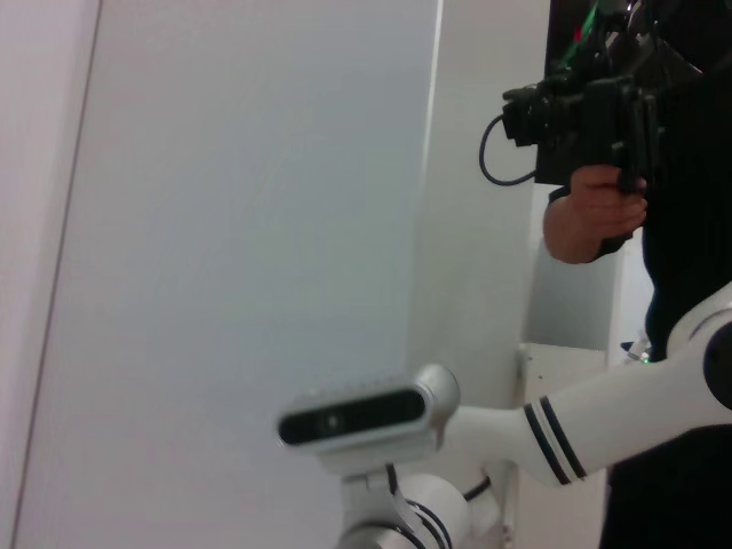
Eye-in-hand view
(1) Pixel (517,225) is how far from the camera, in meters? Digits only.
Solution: 2.169
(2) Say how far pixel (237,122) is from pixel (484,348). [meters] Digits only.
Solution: 1.314
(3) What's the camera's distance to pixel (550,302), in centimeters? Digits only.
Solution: 291.4
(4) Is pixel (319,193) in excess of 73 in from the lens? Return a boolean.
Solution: False
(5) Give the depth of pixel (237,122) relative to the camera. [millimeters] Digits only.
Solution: 773
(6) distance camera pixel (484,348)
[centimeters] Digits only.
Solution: 193.8
